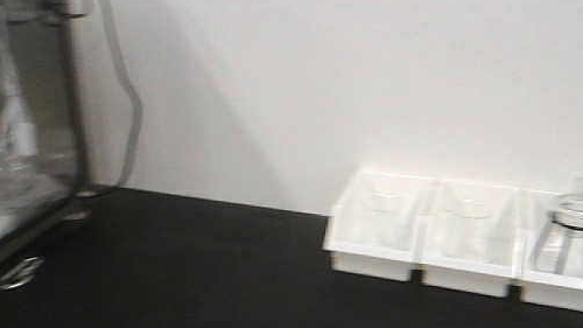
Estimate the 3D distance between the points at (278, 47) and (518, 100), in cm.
46.2
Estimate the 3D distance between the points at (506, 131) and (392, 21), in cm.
28.8
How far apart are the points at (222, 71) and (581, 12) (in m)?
0.674
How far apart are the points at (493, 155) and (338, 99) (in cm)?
31.4
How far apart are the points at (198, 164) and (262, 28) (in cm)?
33.6
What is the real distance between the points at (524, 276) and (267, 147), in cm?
58.2
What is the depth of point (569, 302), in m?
0.913
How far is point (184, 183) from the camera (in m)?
1.316
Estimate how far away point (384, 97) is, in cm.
109.3
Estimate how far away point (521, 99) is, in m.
1.022
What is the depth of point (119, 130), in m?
1.325
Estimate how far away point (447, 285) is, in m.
0.965
